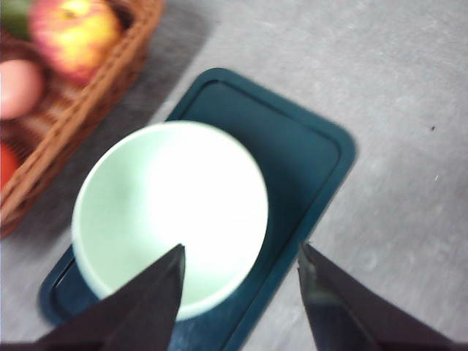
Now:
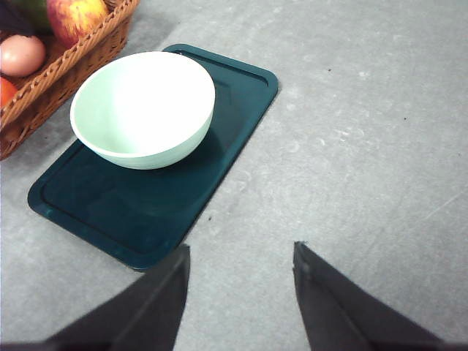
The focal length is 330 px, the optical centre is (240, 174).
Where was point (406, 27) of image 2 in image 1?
out of view
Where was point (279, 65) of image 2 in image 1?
[359, 112]
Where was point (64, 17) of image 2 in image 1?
[60, 49]
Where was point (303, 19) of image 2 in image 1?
[401, 25]
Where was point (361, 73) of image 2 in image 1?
out of view
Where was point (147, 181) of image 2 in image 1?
hidden
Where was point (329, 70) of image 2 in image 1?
[432, 129]
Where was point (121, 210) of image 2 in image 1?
hidden
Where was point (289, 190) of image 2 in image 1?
hidden
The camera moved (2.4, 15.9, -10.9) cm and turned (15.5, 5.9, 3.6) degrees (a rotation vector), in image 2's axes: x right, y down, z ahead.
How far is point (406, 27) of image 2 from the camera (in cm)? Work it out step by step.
Same point in image 1: out of view, so can't triangulate
Estimated depth ~ 44.7 cm
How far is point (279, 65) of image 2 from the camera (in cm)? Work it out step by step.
Same point in image 1: (359, 112)
Lens distortion: small
Corrected for the turn = (359, 112) rotated by (-15.5, -5.9, -3.6) degrees = (319, 197)
Disparity in y = 197 - 65 = 132 px
Pixels from centre = 197 - 174 = 23 px
Depth = (focal length * move down - pixels from centre * move ahead) / disparity = (330 * 15.9 - 23 * (-10.9)) / 132 = (5247 - (-250.7)) / 132 = 5497.7 / 132 = 41.6 cm
